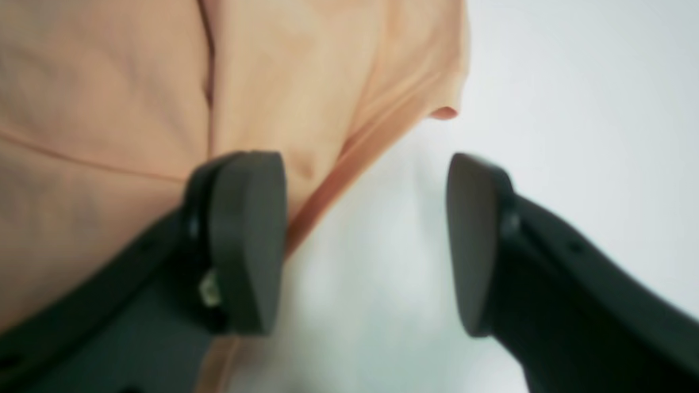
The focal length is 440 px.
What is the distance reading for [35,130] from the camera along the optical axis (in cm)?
19.0

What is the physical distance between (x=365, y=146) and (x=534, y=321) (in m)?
0.15

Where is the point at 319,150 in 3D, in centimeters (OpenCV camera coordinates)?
(-1.4, -2.1, 20.3)

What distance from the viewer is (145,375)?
7.3cm

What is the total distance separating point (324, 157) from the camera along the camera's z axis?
0.20 meters

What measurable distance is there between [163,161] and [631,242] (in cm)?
22.2

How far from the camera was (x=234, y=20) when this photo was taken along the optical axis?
0.625 ft

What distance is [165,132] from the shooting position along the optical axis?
187mm

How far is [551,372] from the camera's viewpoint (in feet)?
0.25

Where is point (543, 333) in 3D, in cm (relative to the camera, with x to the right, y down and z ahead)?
(3.5, 2.5, 7.7)

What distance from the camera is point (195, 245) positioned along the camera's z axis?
3.31 inches

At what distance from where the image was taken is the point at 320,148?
0.20 metres

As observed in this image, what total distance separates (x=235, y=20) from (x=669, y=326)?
7.39 inches

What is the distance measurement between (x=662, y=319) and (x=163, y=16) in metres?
0.21

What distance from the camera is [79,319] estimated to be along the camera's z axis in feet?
0.21

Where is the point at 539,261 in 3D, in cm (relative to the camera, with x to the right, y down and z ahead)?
(3.4, 1.2, 7.6)
